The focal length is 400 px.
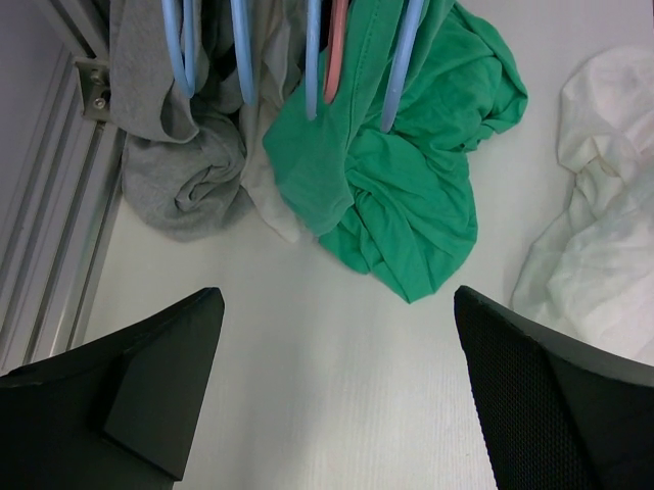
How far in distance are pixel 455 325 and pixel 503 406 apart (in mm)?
312

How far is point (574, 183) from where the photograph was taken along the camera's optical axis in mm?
464

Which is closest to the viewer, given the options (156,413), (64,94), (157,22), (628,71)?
(156,413)

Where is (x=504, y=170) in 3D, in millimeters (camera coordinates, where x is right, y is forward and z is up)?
(199, 460, 87)

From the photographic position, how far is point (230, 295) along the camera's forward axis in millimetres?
392

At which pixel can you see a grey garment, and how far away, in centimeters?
[174, 163], 36.4 centimeters

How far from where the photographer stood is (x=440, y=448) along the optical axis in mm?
371

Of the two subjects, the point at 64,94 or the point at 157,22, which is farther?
the point at 64,94

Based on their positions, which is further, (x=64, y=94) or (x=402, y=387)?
(x=64, y=94)

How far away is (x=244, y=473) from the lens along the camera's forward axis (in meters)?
0.351

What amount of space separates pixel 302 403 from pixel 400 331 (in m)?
0.116

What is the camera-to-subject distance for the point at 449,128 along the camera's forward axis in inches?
15.10

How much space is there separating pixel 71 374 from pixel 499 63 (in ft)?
1.537

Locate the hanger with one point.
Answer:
[335, 61]

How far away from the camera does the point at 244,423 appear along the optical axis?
0.362 m

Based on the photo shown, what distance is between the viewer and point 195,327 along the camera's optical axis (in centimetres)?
12.3

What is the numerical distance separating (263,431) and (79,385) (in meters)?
0.327

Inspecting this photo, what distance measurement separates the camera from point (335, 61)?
0.476ft

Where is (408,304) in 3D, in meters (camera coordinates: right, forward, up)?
(0.077, 0.406, -0.060)
